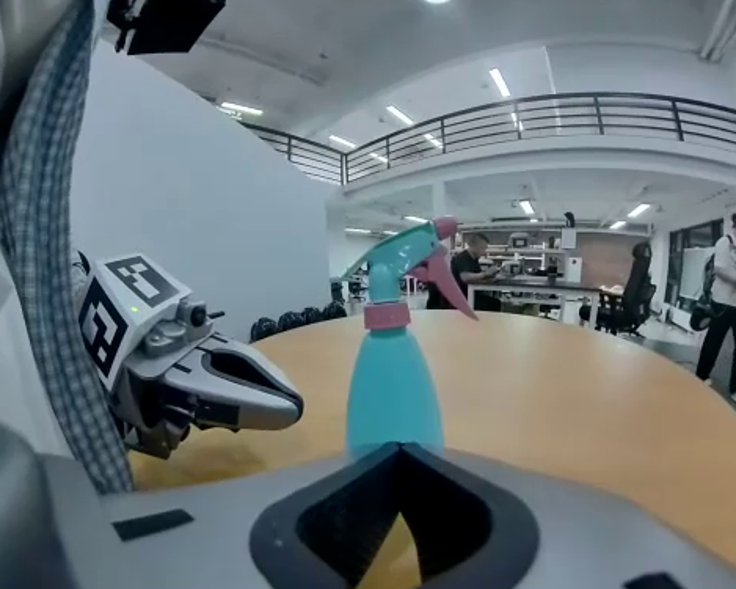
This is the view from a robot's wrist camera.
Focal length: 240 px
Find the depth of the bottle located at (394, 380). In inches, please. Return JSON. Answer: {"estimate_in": 5.1}
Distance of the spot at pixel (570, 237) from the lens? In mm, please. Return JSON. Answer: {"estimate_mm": 2486}
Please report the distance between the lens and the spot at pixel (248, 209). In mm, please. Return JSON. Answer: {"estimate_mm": 2399}
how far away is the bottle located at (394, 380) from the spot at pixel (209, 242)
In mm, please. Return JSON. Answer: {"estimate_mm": 2505}
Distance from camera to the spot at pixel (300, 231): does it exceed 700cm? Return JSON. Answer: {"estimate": false}
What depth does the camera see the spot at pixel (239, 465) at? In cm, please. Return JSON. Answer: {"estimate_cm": 17.4}
